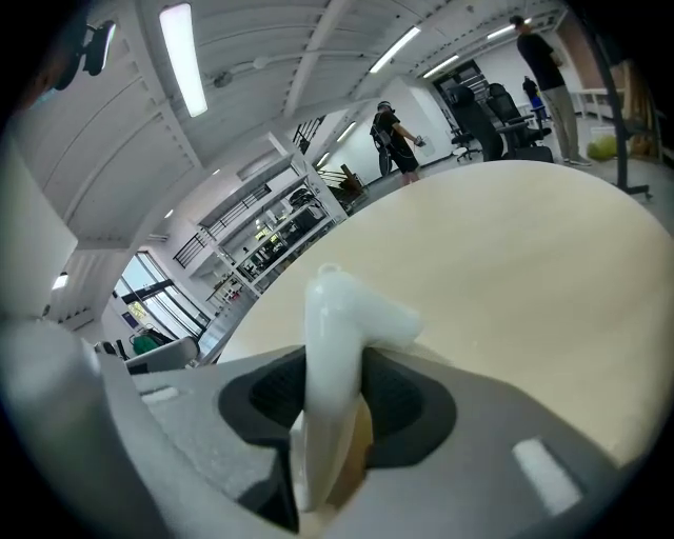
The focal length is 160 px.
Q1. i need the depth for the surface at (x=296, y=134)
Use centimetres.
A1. About 502.5 centimetres

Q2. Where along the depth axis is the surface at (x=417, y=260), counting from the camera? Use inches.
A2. About 9.6 inches

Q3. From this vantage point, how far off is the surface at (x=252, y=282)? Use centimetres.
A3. About 213.3 centimetres

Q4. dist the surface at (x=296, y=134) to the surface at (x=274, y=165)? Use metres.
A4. About 4.710 metres

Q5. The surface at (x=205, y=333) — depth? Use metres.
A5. About 4.504 metres

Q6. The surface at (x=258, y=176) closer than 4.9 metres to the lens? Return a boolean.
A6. True

